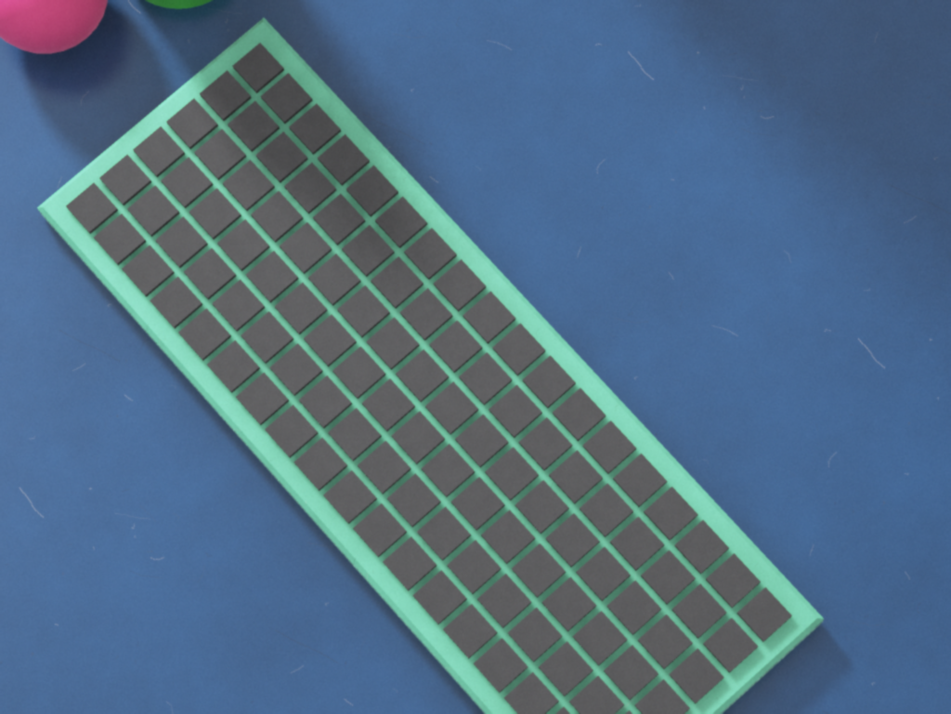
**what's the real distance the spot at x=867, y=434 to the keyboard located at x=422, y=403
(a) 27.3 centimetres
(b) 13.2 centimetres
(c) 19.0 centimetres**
c

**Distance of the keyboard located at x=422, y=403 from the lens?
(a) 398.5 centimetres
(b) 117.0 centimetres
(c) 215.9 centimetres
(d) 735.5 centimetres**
b

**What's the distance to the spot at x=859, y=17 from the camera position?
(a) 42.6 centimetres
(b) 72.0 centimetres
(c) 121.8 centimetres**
c

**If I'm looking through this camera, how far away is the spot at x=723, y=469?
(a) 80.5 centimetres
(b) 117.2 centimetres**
b

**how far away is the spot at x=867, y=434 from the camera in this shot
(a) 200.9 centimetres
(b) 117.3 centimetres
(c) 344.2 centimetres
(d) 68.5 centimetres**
b

